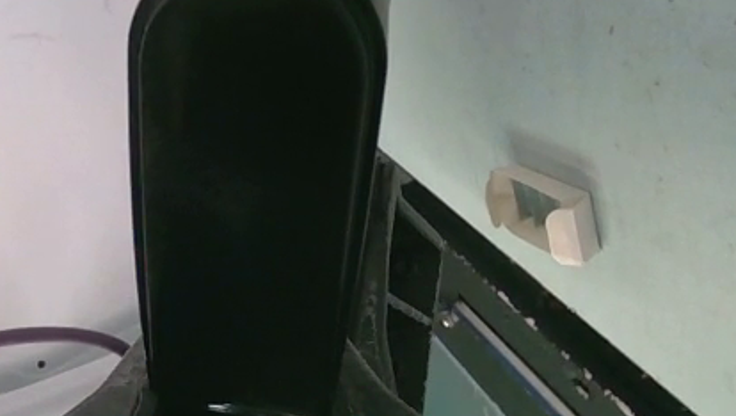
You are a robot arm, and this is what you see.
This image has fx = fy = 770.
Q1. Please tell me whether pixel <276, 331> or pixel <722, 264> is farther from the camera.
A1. Pixel <722, 264>

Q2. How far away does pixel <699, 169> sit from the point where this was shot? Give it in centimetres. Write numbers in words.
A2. Twenty-seven centimetres

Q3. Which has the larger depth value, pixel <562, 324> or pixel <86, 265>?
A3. Pixel <86, 265>

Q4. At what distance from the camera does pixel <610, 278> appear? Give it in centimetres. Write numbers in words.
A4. Thirty-five centimetres

